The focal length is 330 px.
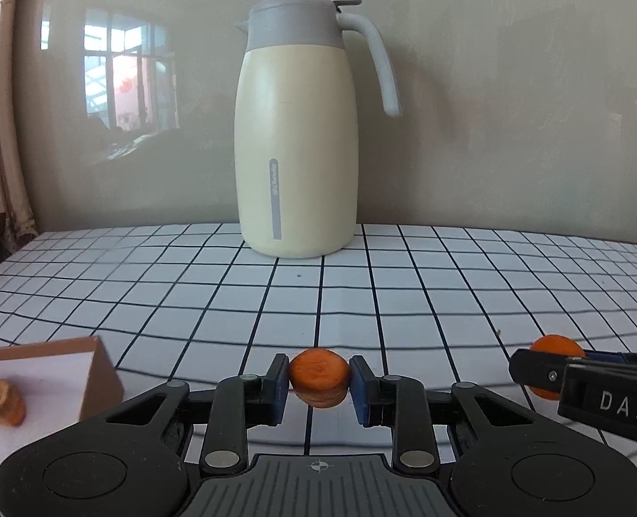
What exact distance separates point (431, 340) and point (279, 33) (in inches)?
11.61

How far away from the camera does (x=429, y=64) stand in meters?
0.37

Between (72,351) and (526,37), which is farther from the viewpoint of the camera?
(526,37)

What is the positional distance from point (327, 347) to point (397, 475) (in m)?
0.17

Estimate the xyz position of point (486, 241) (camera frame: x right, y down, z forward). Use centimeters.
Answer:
(21.3, -2.4, 38.5)

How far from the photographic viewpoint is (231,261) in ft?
1.11

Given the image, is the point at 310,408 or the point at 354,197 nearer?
the point at 310,408

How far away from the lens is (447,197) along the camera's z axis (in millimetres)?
441

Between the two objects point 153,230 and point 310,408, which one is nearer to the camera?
point 310,408

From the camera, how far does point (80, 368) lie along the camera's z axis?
0.15 m

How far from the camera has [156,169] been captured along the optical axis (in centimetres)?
44.8

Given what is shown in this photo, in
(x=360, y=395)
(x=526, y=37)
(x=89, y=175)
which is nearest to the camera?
(x=360, y=395)

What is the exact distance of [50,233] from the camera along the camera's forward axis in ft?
1.47

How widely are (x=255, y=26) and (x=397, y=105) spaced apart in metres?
0.16

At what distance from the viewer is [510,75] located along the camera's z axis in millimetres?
357

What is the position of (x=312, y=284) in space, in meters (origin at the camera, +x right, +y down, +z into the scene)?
(-0.006, 0.024, 0.299)

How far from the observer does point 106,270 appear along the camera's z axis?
327 mm

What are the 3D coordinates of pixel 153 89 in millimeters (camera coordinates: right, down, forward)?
(-239, -251, 397)

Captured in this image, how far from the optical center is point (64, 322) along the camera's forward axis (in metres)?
0.24

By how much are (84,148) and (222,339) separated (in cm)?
45.3

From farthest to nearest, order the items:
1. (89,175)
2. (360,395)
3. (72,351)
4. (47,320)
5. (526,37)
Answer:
(89,175) > (526,37) > (47,320) > (72,351) > (360,395)

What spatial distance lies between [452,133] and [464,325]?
0.28 meters

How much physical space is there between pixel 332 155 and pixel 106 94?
0.39 meters
